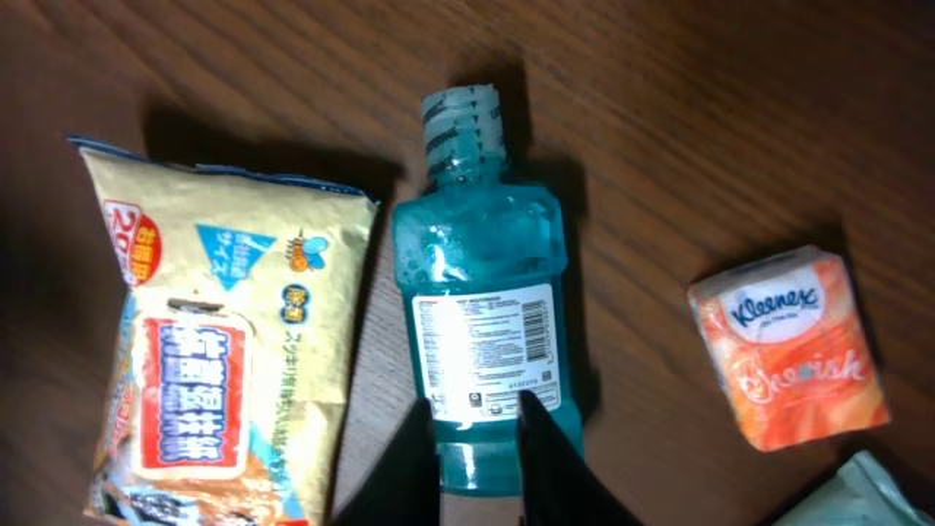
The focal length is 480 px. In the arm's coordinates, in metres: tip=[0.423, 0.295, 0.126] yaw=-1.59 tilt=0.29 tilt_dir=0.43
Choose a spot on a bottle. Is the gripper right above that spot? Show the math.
Bottle: pixel (478, 263)
Spot straight below the gripper: (494, 314)
Error right in the picture ≈ -0.006 m
Error up in the picture ≈ 0.018 m
Picture right, in the arm's axes = (cos(yaw), sin(yaw)) = (cos(-1.59), sin(-1.59)) = (-0.019, -1.000)
Picture up, in the arm's axes = (-sin(yaw), cos(yaw)) = (1.000, -0.019)
Move = error right × picture right + error up × picture up = -0.006 × (-0.019, -1.000) + 0.018 × (1.000, -0.019) = (0.018, 0.006) m
Goal = tip + move = (0.423, 0.295) + (0.018, 0.006) = (0.441, 0.301) m
Distance to move = √(0.018² + 0.006²) = 0.019 m
Lined up (within 0.02 m)? 0.019 < 0.02, so yes
